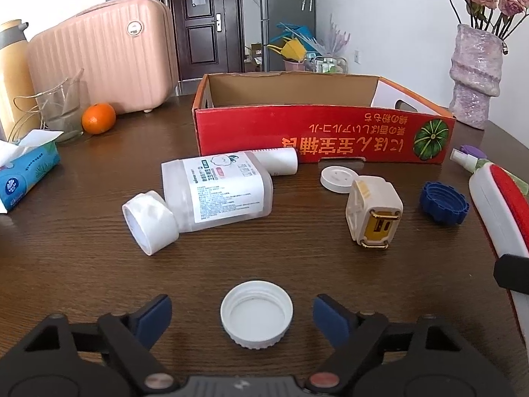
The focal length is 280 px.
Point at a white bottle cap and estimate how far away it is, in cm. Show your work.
Location: (257, 320)
Edge pixels: (220, 314), (293, 314)
Size in pixels = 293 − 220 = 73 px
True size ≈ 4.1 cm
Distance = focal length × true size ÷ size in pixels = 280 × 4.1 ÷ 73 = 15.7 cm
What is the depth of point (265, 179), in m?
0.22
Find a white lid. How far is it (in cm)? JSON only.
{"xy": [339, 178], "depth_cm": 27.2}
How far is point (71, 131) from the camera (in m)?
0.44
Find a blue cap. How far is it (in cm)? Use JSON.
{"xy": [444, 203], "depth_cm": 22.7}
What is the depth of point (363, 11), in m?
1.28
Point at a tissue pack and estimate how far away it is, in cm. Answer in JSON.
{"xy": [12, 178], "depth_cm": 27.5}
